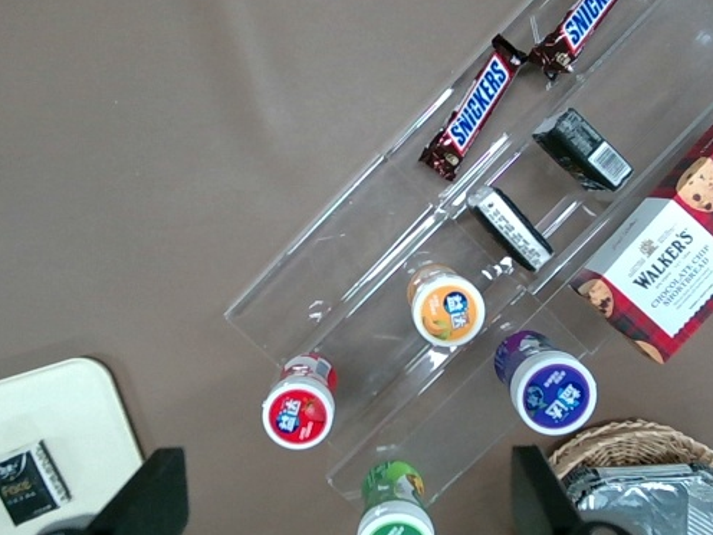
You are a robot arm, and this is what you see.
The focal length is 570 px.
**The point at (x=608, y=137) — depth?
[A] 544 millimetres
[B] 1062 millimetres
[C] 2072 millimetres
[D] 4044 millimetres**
A

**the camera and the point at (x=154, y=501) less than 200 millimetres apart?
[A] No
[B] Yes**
B

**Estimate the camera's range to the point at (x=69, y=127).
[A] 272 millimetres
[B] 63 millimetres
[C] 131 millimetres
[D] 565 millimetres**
D

